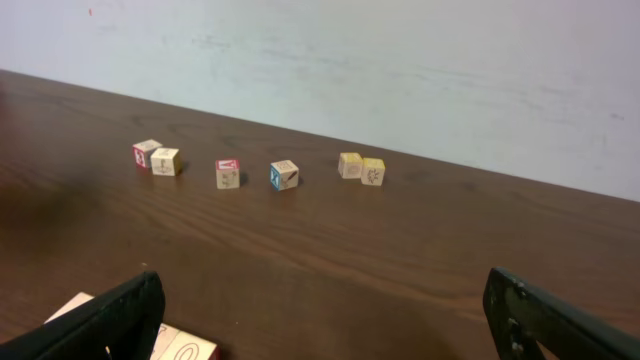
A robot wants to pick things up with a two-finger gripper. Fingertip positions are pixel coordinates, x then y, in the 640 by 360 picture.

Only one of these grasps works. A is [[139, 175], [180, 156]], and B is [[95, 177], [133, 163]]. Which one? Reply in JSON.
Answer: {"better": "A", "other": "misses"}

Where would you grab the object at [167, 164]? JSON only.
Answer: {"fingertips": [[143, 178], [186, 157]]}

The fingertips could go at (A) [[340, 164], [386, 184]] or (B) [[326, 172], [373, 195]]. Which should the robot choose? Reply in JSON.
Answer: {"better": "A", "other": "slips"}

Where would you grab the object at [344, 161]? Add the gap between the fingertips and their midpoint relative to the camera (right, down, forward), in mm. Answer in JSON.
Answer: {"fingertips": [[333, 170], [384, 178]], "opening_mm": 78, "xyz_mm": [63, -7, 492]}

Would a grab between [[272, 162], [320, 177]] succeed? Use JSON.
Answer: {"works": false, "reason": "misses"}

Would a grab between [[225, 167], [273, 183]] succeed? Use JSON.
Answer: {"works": false, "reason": "finger_hits_object"}

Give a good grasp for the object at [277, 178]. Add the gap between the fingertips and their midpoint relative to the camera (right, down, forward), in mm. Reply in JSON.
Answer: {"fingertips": [[264, 187], [301, 175]], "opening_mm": 63, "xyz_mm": [-47, 3, 455]}

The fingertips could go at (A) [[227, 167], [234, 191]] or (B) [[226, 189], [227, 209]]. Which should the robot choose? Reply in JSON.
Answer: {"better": "A", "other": "misses"}

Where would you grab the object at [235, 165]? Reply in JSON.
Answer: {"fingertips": [[204, 174], [248, 189]]}

